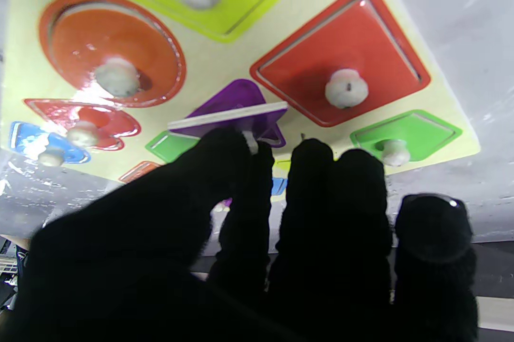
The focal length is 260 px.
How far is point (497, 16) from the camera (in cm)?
7.6
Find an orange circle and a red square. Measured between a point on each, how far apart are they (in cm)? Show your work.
Orange circle: at (112, 52), depth ≈ 9.2 cm
Red square: at (340, 71), depth ≈ 9.1 cm
Difference in the image plane ≈ 8.2 cm
Depth difference = 9.2 - 9.1 = 0.1 cm
Straight-line distance = √(difference in the image plane² + depth difference²) = √(8.2² + 0.1²) = 8.2 cm
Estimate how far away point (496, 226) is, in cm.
28.7
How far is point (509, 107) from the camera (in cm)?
11.0
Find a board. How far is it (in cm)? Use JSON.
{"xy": [216, 62], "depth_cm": 9.4}
